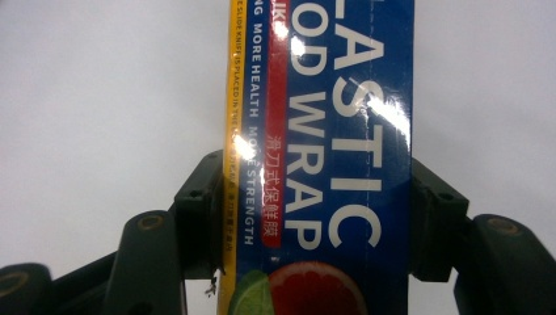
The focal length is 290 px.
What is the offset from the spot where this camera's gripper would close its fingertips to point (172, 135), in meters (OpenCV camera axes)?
(-0.081, -0.021, 0.084)

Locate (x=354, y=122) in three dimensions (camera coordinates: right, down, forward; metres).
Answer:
(0.019, -0.008, 0.070)

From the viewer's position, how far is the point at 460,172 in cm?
19.7

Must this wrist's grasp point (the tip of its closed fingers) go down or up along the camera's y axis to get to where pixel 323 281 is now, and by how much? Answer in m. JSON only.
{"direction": "down", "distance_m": 0.024}

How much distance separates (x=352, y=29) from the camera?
7.1 centimetres

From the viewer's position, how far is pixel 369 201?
0.228ft

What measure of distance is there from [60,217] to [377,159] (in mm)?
214

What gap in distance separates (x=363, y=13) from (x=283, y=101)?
0.030 m

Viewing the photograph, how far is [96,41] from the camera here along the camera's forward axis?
7.81 inches

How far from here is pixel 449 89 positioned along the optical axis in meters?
0.201

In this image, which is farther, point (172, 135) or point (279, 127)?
point (172, 135)

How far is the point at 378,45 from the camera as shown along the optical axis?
7.1 centimetres

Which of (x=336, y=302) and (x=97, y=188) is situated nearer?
(x=336, y=302)

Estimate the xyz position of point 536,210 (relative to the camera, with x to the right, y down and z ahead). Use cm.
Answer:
(18.0, 3.7, 19.7)

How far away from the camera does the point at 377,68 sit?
71 mm

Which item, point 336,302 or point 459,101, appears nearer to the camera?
point 336,302

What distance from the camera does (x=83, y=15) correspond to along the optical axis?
0.654ft

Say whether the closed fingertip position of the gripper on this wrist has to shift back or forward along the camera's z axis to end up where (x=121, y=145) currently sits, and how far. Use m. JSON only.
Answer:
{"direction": "forward", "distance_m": 0.083}

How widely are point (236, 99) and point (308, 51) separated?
22 millimetres

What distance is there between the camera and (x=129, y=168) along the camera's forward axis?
194 mm

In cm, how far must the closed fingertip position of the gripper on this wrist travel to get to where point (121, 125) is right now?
14.6

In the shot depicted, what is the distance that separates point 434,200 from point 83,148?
0.214 meters

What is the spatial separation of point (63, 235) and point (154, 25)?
157mm

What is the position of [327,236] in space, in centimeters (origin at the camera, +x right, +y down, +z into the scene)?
(1.2, 2.0, 7.0)

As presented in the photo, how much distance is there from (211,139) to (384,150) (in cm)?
14.5
